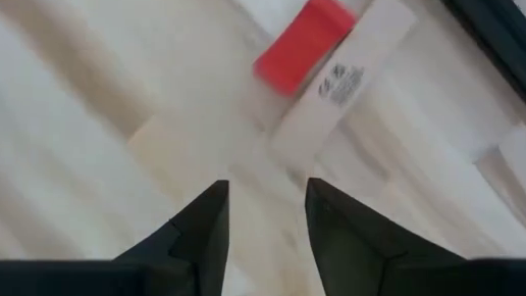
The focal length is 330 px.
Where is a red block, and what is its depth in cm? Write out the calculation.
Pixel: (303, 39)
Endpoints: (286, 28), (321, 58)
Span in the image = sqrt((321 - 286)**2 + (58 - 28)**2) = 46 px
Physical span ~ 2.9 cm
Depth = focal length * physical span / span in the image = 330 * 2.9 / 46 = 20.8 cm
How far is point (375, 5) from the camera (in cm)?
20.2
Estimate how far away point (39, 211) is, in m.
0.262
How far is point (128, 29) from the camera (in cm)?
22.9
